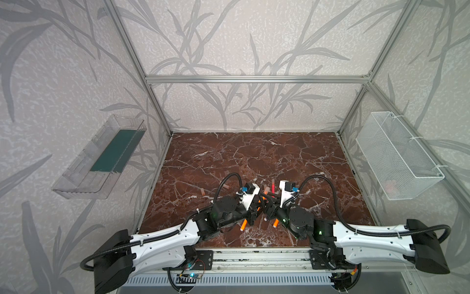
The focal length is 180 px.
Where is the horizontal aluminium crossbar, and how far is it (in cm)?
(147, 79), 95.4 cm
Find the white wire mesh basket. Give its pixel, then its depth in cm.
(398, 172), 78.5 cm
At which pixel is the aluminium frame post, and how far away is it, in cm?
(126, 38), 80.0 cm
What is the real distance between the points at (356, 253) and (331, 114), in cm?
83.7
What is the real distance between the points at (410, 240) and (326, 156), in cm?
70.3
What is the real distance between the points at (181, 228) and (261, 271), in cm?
41.9
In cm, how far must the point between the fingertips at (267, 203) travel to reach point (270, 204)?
8.5
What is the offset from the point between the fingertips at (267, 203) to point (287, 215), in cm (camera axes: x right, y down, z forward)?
5.4, 0.7, -10.8
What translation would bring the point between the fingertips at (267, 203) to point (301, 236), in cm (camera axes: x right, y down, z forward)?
8.8, 5.9, -14.8
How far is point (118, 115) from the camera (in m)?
0.804
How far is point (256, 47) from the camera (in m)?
0.867
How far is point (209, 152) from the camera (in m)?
1.129
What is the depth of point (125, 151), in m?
0.655
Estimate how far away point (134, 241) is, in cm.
44.6
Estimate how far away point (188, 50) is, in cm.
87.4
